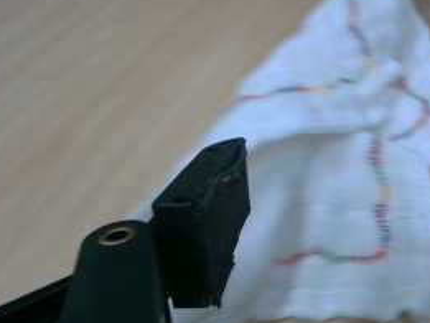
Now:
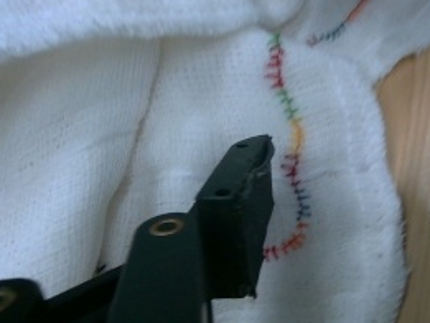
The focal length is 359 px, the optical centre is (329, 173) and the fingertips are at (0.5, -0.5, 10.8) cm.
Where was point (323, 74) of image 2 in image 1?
[401, 160]
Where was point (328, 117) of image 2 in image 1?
[403, 185]
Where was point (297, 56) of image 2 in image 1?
[385, 148]
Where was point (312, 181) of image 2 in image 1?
[392, 221]
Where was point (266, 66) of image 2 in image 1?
[367, 152]
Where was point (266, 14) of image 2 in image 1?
[367, 121]
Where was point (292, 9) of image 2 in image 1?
[381, 118]
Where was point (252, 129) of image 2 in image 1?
[359, 188]
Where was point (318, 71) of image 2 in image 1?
[398, 157]
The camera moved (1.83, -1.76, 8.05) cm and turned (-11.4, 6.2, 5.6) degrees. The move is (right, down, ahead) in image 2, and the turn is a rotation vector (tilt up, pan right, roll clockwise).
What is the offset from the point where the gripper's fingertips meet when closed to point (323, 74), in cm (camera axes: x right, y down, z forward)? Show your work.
Same point in image 1: (401, 160)
Lens distortion: small
With the camera's turn undone = (401, 160) rotated by (11.4, -6.2, -5.6) degrees = (358, 83)
Parallax in x = 358 − 323 = 35 px
Pixels from centre = 358 − 329 = 29 px
Depth = (focal length × move right − pixels from centre × move ahead) / parallax = (359 × 1.83 − 29 × 8.05) / 35 = (656.97 − 233.45) / 35 = 423.52 / 35 = 12.1 cm
Right of the camera = (x − centre x) × depth / focal length = (323 − 329) × 12.1 / 359 = -0.2 cm
Down from the camera = (y − centre y) × depth / focal length = (74 − 173) × 12.1 / 359 = -3.3 cm
From the fingertips = (right, down, depth) − fingertips = (-0.2, -3.3, 12.1) − (0.5, -0.5, 10.8) = (-0.7, -2.8, 1.3) cm
If I closed now, would that point be between the fingertips? no
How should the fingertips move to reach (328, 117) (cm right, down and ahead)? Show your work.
Same point in image 1: (403, 185)
Lens distortion: small
With the camera's turn undone = (403, 185) rotated by (11.4, -6.2, -5.6) degrees = (361, 108)
Parallax in x = 361 − 328 = 33 px
Pixels from centre = 361 − 329 = 32 px
Depth = (focal length × move right − pixels from centre × move ahead) / parallax = (359 × 1.83 − 32 × 8.05) / 33 = (656.97 − 257.6) / 33 = 399.37 / 33 = 12.1 cm
Right of the camera = (x − centre x) × depth / focal length = (328 − 329) × 12.1 / 359 = 0.0 cm
Down from the camera = (y − centre y) × depth / focal length = (117 − 173) × 12.1 / 359 = -1.9 cm
From the fingertips = (right, down, depth) − fingertips = (0.0, -1.9, 12.1) − (0.5, -0.5, 10.8) = (-0.5, -1.4, 1.3) cm
If I closed now, would that point be between the fingertips? no
